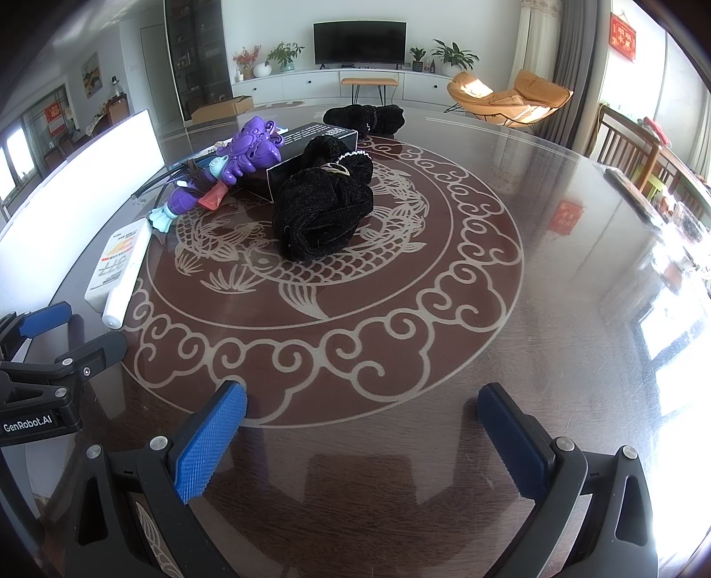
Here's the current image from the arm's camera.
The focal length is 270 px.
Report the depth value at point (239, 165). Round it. 7 in
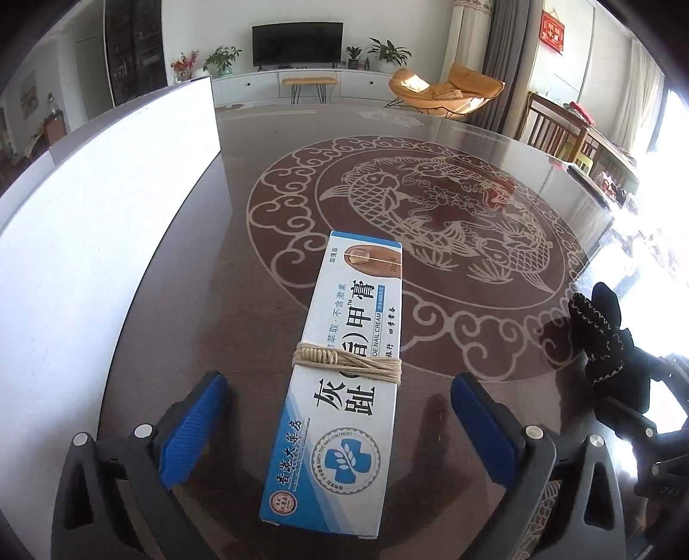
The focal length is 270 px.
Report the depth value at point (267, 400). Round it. 4 in
